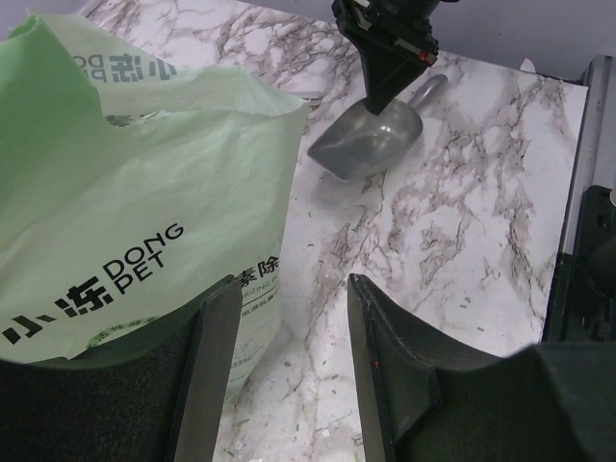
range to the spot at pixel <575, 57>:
49.2cm
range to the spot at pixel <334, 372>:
34.0cm
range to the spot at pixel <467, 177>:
42.2cm
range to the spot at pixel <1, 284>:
13.2cm
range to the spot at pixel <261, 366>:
34.5cm
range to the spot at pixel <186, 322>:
9.3cm
